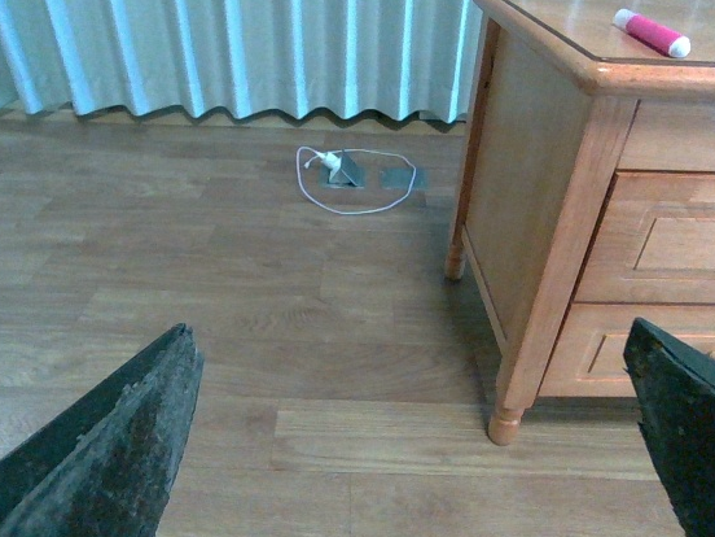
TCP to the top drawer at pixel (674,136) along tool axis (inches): 13
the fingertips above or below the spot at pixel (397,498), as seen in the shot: above
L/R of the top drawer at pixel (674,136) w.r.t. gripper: right
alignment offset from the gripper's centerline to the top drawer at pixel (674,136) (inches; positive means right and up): (10, -3)
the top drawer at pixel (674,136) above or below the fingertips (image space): above
